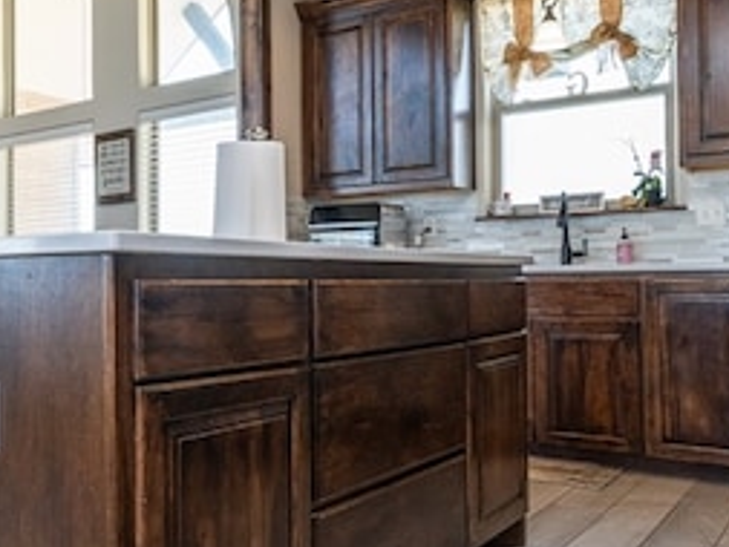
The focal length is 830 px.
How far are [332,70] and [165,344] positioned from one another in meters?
3.86

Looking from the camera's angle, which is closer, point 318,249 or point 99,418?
point 99,418

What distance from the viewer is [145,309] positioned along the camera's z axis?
4.22 feet

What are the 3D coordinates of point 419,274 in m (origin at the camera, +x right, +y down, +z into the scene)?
(0.12, 0.00, 2.22)

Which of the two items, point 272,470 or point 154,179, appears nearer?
point 272,470

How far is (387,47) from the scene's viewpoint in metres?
4.78

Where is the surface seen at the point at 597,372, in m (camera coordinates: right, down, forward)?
(1.00, 0.45, 4.10)

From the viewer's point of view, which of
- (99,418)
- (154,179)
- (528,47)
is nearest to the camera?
(99,418)

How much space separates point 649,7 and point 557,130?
720 mm

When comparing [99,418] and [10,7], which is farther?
[10,7]

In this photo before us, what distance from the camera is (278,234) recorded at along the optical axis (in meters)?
2.00

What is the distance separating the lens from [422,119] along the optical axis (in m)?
4.68

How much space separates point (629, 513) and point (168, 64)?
4.34 meters

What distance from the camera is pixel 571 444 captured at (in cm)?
417

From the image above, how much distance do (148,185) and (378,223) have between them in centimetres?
213

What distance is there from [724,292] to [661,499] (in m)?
0.90

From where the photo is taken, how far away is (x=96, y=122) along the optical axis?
20.6ft

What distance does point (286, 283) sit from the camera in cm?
165

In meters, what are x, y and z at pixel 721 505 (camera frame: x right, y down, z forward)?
(1.32, 0.90, 3.63)

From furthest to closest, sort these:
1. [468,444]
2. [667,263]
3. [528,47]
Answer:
[528,47], [667,263], [468,444]

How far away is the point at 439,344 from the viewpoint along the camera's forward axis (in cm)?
231

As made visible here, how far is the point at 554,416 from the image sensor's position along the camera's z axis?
4.19 m

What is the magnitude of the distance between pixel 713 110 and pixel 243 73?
2.28 meters
